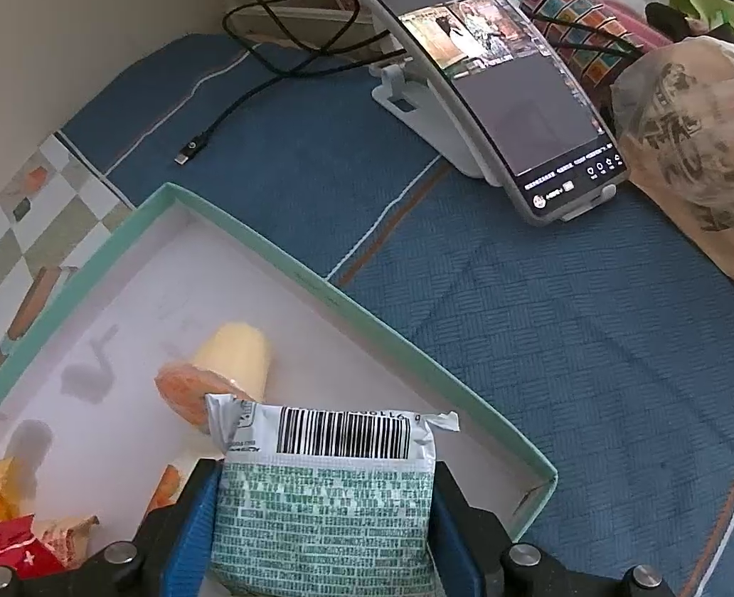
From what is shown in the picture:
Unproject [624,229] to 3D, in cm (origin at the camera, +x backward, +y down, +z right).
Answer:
(-19.2, -3.8, 13.0)

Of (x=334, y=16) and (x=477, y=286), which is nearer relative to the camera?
(x=477, y=286)

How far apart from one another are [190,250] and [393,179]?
0.116 meters

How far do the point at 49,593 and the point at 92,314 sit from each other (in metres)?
0.197

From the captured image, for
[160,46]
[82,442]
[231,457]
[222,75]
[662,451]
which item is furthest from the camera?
[160,46]

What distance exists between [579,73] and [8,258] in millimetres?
446

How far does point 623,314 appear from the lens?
0.172 m

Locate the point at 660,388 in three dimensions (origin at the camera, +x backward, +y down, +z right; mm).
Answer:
(-153, 33, 126)

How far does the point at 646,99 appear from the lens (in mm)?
181

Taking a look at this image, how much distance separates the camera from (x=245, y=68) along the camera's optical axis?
0.321 meters

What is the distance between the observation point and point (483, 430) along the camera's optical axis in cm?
14.4

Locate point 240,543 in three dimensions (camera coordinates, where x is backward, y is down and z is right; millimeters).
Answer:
(-88, 58, -29)

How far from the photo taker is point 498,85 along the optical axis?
7.38 inches

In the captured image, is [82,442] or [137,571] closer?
[137,571]

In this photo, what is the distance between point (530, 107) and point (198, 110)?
9.50 inches

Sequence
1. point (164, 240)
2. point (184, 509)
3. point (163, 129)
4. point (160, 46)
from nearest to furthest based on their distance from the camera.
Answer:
1. point (184, 509)
2. point (164, 240)
3. point (163, 129)
4. point (160, 46)

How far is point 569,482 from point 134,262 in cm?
24.0

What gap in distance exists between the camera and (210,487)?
92 mm

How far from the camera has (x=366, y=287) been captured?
19.8 centimetres

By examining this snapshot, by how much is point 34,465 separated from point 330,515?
198 mm

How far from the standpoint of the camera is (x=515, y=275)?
0.189 metres

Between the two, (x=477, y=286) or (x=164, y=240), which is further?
(x=164, y=240)

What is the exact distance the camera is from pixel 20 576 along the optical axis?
86 millimetres
